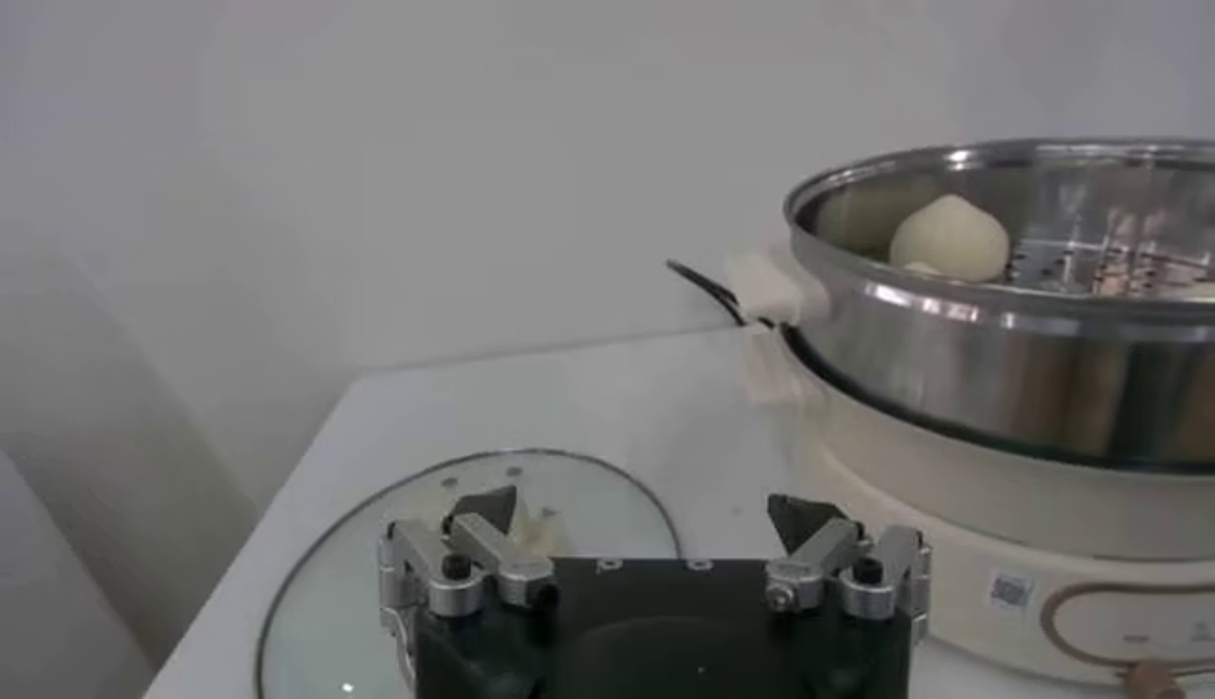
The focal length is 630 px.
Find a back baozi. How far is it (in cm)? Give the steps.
Position in the image: (948, 236)
Opposite edges: (900, 225), (1009, 249)
Apparent span = sqrt((1009 - 900)**2 + (249 - 225)**2) = 112 px
Physical span ~ 7.1 cm
Depth = focal length * physical span / apparent span = 630 * 7.1 / 112 = 39.9 cm
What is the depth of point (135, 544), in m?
0.825
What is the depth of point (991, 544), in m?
0.303
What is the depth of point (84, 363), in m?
0.701
